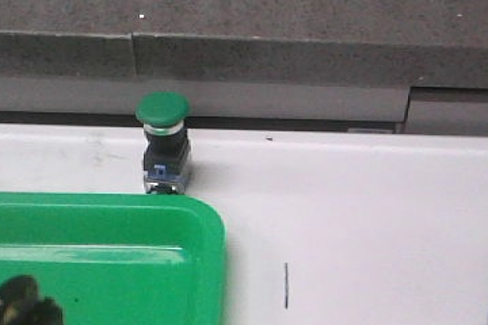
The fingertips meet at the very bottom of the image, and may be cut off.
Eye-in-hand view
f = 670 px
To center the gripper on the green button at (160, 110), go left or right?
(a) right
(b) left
(b)
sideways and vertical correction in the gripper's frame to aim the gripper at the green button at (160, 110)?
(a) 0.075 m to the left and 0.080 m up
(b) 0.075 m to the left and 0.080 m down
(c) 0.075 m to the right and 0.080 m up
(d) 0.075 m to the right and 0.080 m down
(b)
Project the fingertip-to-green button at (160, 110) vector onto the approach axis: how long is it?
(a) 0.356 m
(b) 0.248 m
(a)
